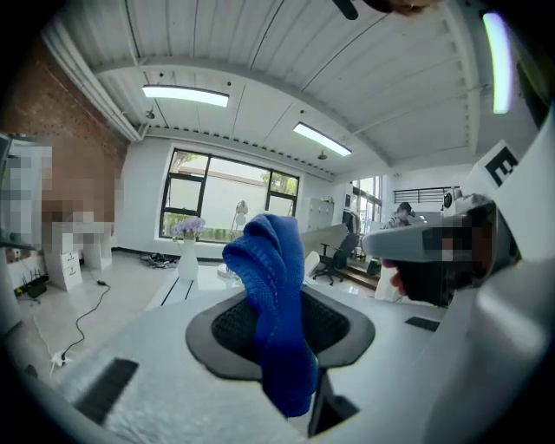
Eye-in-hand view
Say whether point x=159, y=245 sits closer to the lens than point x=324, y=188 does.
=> yes
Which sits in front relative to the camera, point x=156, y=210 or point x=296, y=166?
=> point x=156, y=210
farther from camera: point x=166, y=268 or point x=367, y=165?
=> point x=367, y=165
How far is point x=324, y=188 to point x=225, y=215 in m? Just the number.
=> 3.14
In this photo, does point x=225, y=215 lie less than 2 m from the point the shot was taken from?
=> no
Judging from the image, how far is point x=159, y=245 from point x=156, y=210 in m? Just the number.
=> 0.78
